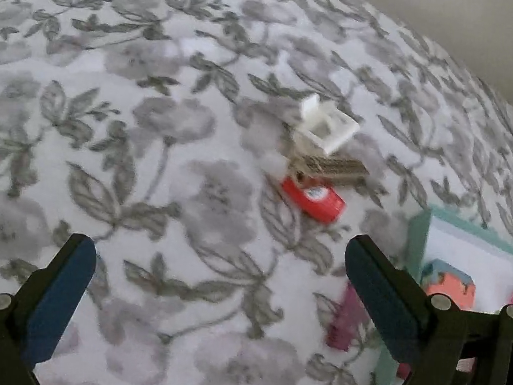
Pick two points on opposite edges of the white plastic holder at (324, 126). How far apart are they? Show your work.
True span ≈ 4.4 cm
Opposite edges: (300, 111), (342, 145)
Apparent span = sqrt((342 - 300)^2 + (145 - 111)^2) = 54 px
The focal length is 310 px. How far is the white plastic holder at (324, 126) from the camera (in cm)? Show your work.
Depth = focal length * true span / apparent span = 310 * 4.4 / 54 = 25.3 cm
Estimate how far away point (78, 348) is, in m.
0.163
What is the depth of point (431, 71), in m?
0.346
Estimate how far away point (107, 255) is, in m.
0.197
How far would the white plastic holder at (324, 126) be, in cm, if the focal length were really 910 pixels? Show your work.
Depth = focal length * true span / apparent span = 910 * 4.4 / 54 = 74.1 cm
